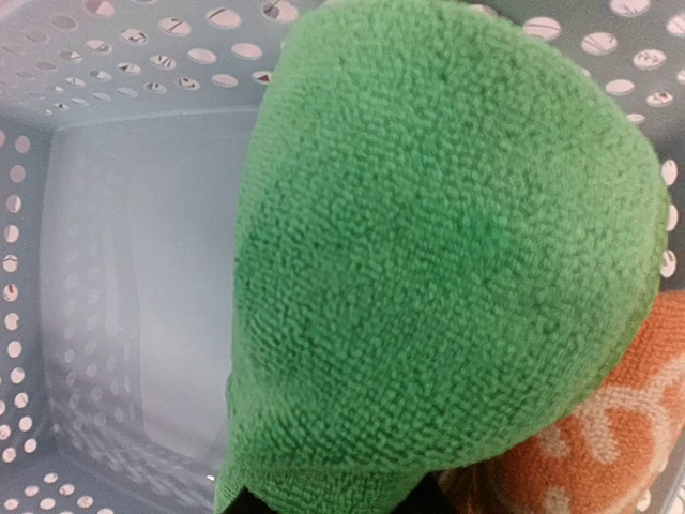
1. How far into the scene is the green towel near (451, 230), counting from the camera in cm? Reply in plain English.
The green towel near (451, 230) appears at a camera distance of 5 cm.
2. hmm, the green towel near (451, 230)... left of my hand or right? Reply in plain English.
In the photo, the green towel near (451, 230) is found to the right of the gripper.
3. Using the camera on my hand, how far up or down is the green towel near (451, 230) from where I point in cm? Reply in plain English.
In the wrist camera image, the vertical offset of the green towel near (451, 230) from the gripper's pointing line is 7 cm up.
4. left/right distance from the fingertips to the orange towel near (591, 463)
Report lengths in cm. Reply in plain English.
In the left-right direction, the orange towel near (591, 463) is displaced from the claw by 5 cm to the right.
5. Could you estimate how far the orange towel near (591, 463) is from the camera in cm? Reply in plain English.
The orange towel near (591, 463) sits 5 cm from the camera.
